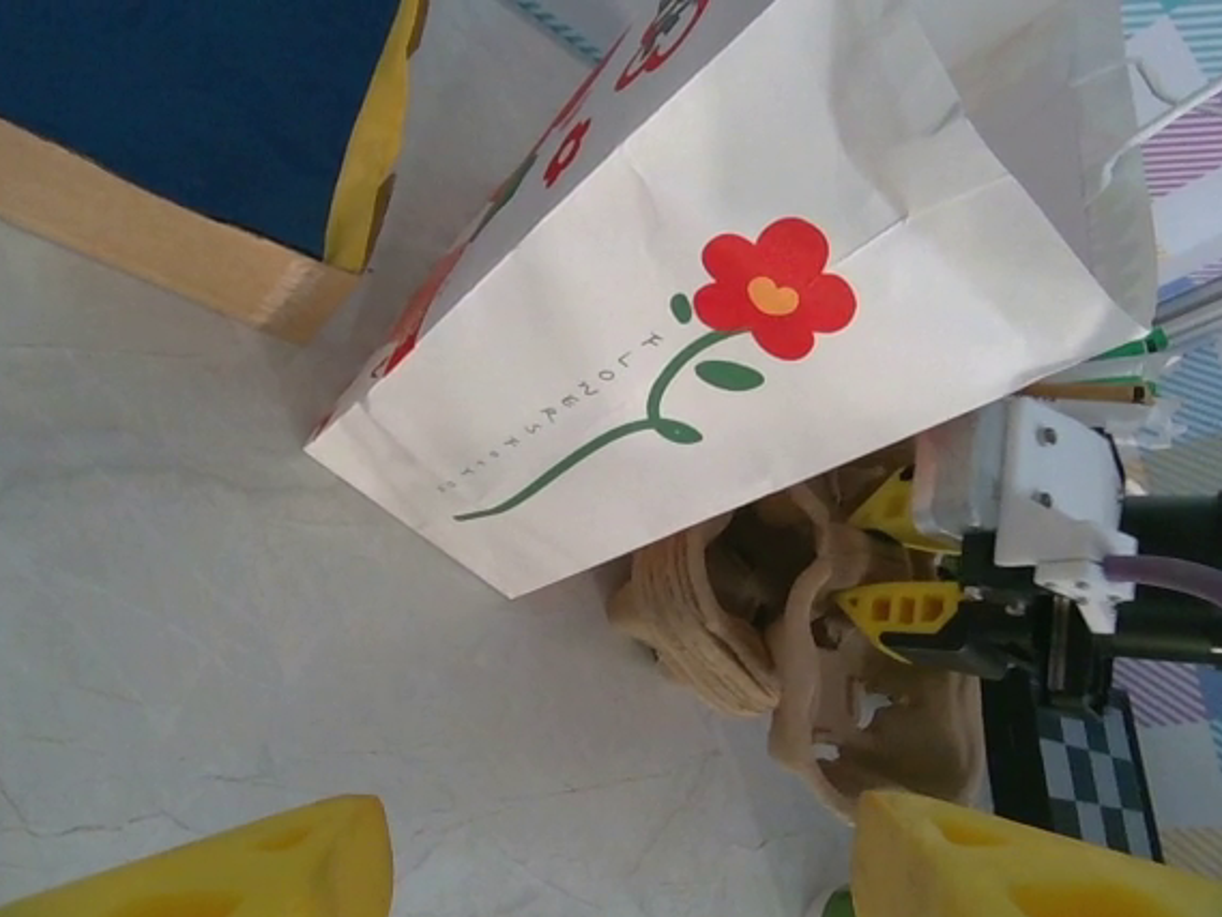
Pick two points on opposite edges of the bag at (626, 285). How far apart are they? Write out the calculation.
True size ≈ 28.8 cm
Edge pixels: (338, 404), (1126, 79)
Apparent size = sqrt((1126 - 338)^2 + (404 - 79)^2) = 852 px
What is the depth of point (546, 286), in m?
0.235
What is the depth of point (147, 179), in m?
0.280
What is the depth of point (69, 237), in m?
0.293
